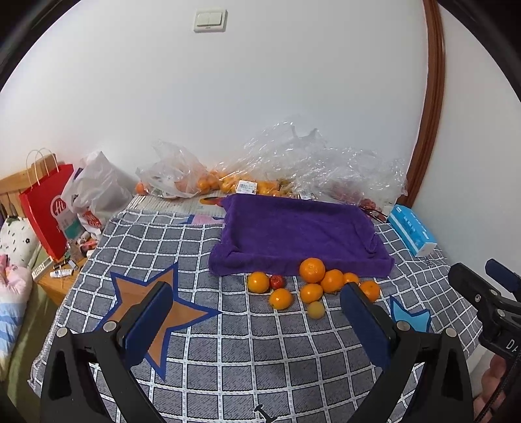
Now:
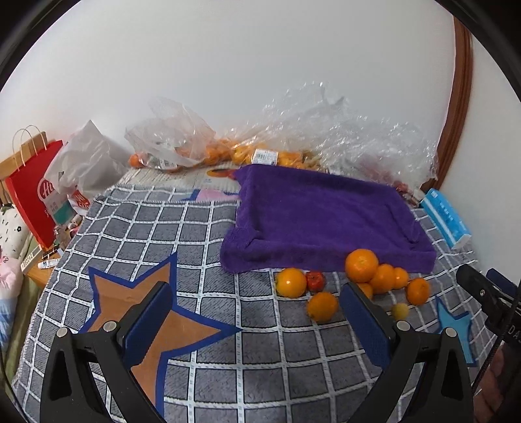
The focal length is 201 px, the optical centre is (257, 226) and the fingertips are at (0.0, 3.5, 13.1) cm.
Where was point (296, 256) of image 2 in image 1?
[265, 264]
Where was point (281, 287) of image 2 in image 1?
[250, 285]
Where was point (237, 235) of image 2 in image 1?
[219, 249]
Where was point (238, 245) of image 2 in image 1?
[220, 257]
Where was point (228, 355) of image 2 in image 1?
[212, 328]
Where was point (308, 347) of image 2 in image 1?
[269, 327]
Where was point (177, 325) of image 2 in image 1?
[178, 310]
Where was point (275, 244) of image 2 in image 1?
[248, 256]
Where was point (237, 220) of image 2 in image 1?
[222, 238]
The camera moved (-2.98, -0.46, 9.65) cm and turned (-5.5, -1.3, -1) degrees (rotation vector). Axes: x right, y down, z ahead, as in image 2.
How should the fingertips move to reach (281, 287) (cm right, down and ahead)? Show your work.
Match in image 1: (250, 285)
Lens distortion: small
With the camera's turn undone = (250, 285) rotated by (5.5, 1.3, 1) degrees = (254, 264)
Shift in x = 254 - 281 = -27 px
Pixels from centre = 254 - 257 = -3 px
Depth = (focal length × move right - pixels from centre × move ahead) / shift = (201 × (-2.98) - (-3) × 9.65) / (-27) = (-598.98 - (-28.95)) / (-27) = -570.03 / (-27) = 21.1 cm
Right of the camera ≈ 2.7 cm
Down from the camera ≈ 6.7 cm
Offset = (right, down, depth) - fingertips = (2.7, 6.7, 21.1) - (0.0, 3.5, 13.1) = (2.7, 3.2, 8.0) cm
Between the fingers? no
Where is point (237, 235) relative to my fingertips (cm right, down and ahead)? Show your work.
Match in image 1: (219, 249)
Lens distortion: too large to triangulate
Estimated depth ≈ 21.7 cm
Right of the camera = (x - centre x) × depth / focal length = (237 - 257) × 21.7 / 201 = -2.2 cm
Down from the camera = (y - centre y) × depth / focal length = (235 - 226) × 21.7 / 201 = 1.0 cm
Offset = (right, down, depth) - fingertips = (-2.2, 1.0, 21.7) - (0.0, 3.5, 13.1) = (-2.2, -2.5, 8.6) cm
Between the fingers? no
